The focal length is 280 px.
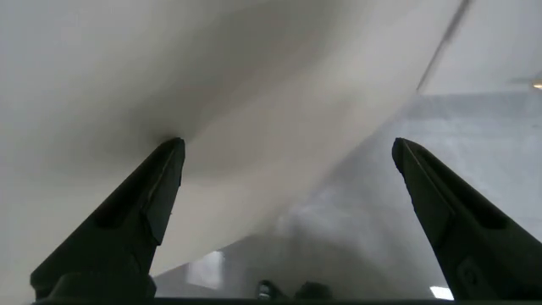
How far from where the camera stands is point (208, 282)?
2.589 ft

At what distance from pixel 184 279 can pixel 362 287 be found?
1.637ft

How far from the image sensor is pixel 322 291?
2.112ft

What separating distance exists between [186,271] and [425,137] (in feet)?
2.392

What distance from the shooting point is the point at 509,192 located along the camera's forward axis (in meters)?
0.543

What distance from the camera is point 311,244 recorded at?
68.0 centimetres

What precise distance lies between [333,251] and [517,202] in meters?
0.384

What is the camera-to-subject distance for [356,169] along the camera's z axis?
659 millimetres

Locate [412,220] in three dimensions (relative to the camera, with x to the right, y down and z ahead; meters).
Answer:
(0.318, 0.152, 0.604)

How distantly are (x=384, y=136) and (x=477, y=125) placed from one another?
0.182 m

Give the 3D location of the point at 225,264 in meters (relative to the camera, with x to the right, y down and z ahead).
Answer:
(-0.120, 0.315, 0.766)

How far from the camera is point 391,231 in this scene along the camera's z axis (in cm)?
61.7

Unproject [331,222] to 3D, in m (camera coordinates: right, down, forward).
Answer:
(0.152, 0.171, 0.667)

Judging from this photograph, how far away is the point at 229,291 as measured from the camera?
75.7cm

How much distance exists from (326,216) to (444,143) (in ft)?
1.010

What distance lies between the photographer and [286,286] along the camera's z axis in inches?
27.29

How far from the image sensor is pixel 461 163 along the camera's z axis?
578mm

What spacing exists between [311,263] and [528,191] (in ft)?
1.547
